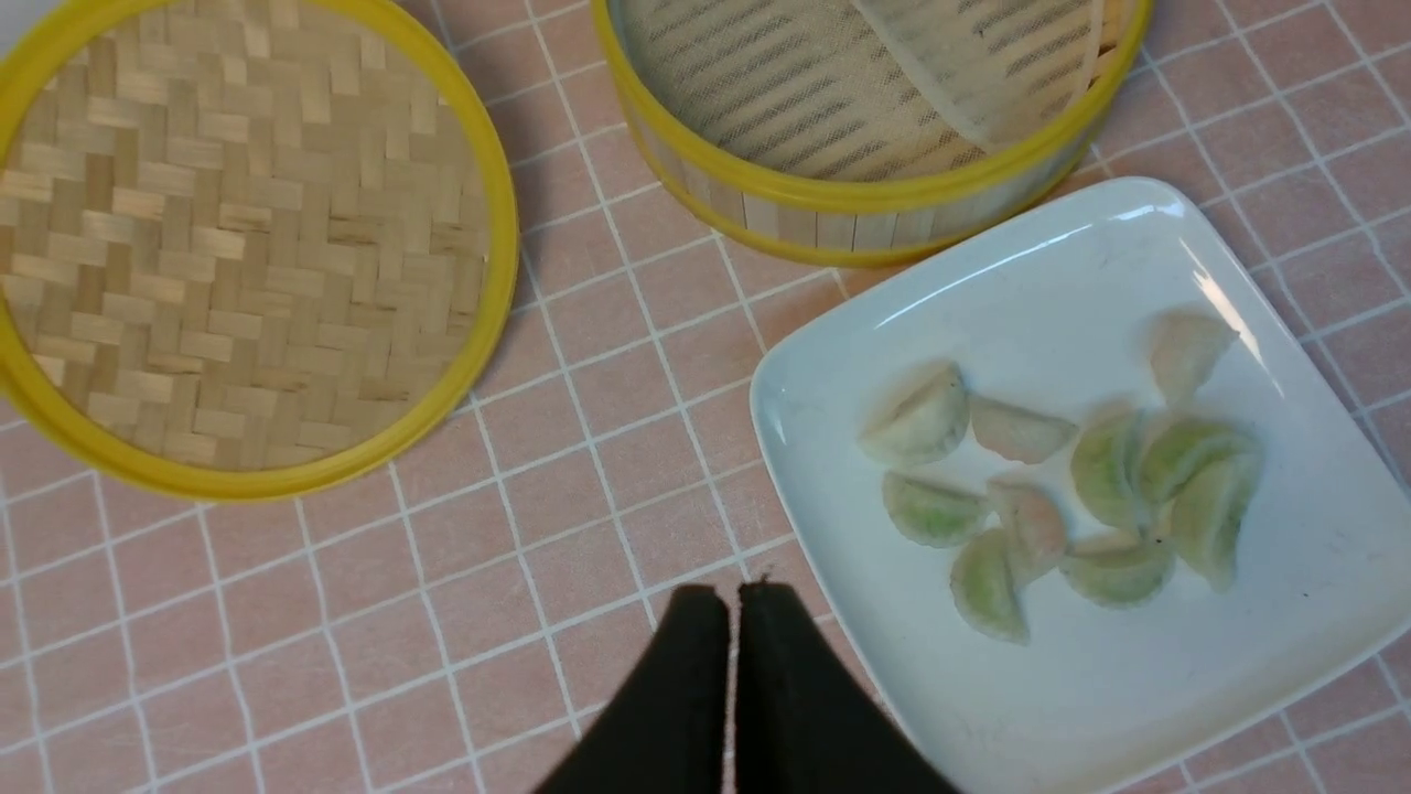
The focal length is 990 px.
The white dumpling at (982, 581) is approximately 2.7 centimeters in width.
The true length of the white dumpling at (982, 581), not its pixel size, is 4.3 centimeters.
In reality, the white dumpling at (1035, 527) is 2.5 centimeters wide.
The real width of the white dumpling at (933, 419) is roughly 3.1 centimeters.
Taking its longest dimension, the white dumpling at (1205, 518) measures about 4.9 centimeters.
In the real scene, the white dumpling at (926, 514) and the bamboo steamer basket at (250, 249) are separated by 35.2 centimeters, point to point.
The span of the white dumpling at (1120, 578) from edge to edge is 2.5 centimeters.
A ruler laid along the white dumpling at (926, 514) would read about 4.4 centimeters.
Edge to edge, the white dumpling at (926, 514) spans 2.7 centimeters.
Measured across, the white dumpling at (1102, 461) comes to 2.6 centimeters.
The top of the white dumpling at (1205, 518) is 2.8 centimeters above the table.
